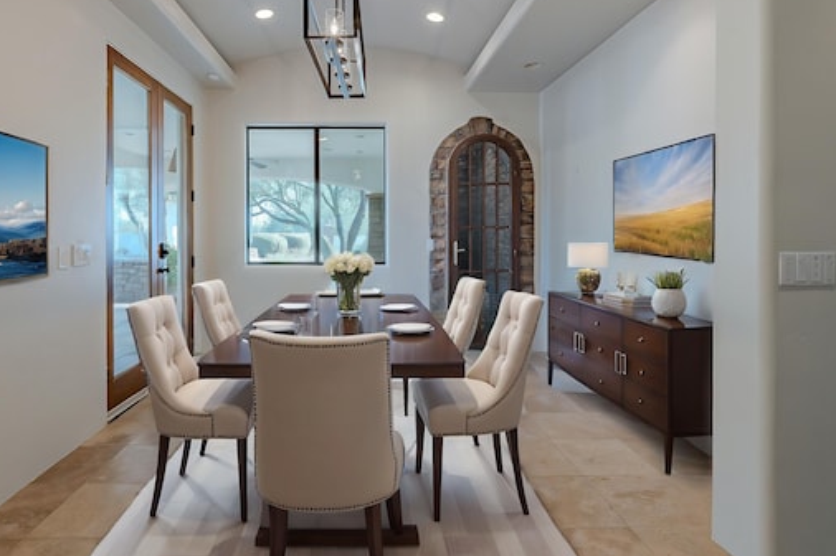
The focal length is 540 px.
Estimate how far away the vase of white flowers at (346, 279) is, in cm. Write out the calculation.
Endpoints: (349, 251), (349, 315)
Actual size ≈ 35.1 cm
Size in the image = 315 - 251 = 64 px
Depth = focal length · actual size / size in the image = 540 · 35.1 / 64 = 296.2 cm
